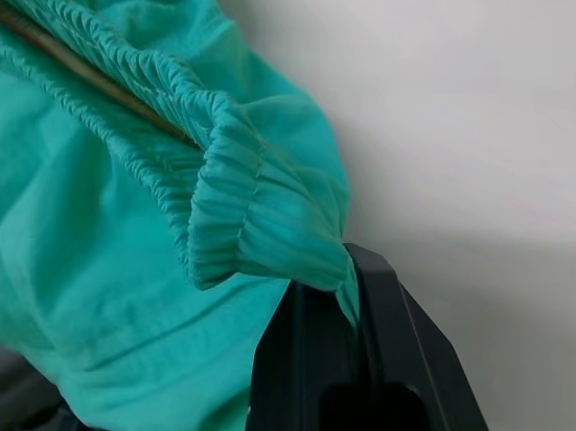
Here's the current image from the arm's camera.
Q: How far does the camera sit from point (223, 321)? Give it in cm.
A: About 11 centimeters from the camera.
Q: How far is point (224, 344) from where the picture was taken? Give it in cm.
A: Approximately 11 centimeters.
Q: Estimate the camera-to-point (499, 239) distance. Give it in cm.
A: It's roughly 16 centimeters from the lens.
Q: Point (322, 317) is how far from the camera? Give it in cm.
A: 6 centimeters.
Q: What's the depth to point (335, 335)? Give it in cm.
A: Approximately 6 centimeters.
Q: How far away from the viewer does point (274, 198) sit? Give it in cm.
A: It's 7 centimeters away.
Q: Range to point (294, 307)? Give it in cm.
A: The depth is 7 centimeters.
